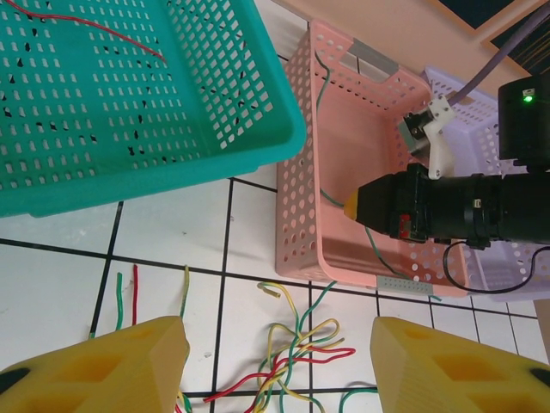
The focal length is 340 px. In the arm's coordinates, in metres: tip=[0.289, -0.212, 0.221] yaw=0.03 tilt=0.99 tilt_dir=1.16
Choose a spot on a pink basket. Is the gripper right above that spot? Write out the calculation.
Pink basket: at (301, 215)
Spot straight below the gripper: (126, 343)
Offset right in the image ≈ 0.121 m
Offset up in the image ≈ 0.109 m
Image right, in the arm's axes = (cos(yaw), sin(yaw)) = (cos(0.03), sin(0.03)) = (1.000, 0.030)
Image up, in the arm's axes = (-sin(yaw), cos(yaw)) = (-0.030, 1.000)
Move = offset right × image right + offset up × image up = 0.121 × (1.000, 0.030) + 0.109 × (-0.030, 1.000) = (0.118, 0.113) m
Goal = tip + move = (0.289, -0.212) + (0.118, 0.113) = (0.407, -0.099) m
Distance to move = √(0.118² + 0.113²) = 0.163 m
Lined up (within 0.02 m)? 0.163 ≥ 0.02, so no
